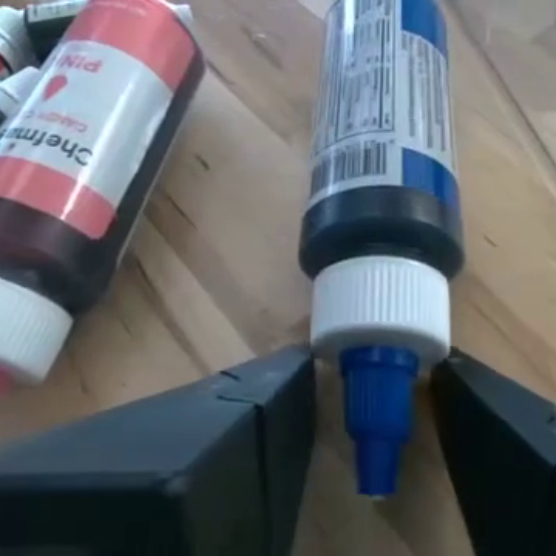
If you trim the photo inward from its right edge, which gets cut off first, the blue-labelled bottle at pixel column 382, row 229 or the red-labelled bottle at pixel column 33, row 226?
[a] the red-labelled bottle [b] the blue-labelled bottle

b

Would moving the gripper leftward in the image take it from the blue-labelled bottle at pixel column 382, row 229 toward the red-labelled bottle at pixel column 33, row 226?
[a] no [b] yes

b

